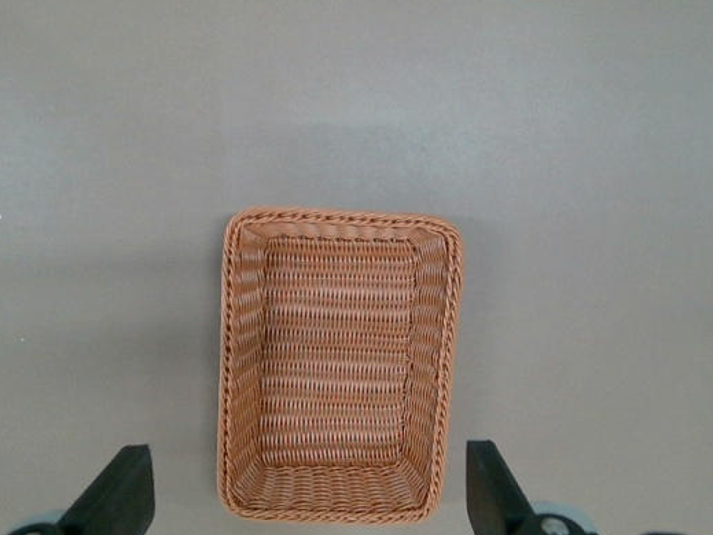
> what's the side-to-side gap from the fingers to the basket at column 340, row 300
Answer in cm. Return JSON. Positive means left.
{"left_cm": -0.9}
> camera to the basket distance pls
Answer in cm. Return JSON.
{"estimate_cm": 60.3}
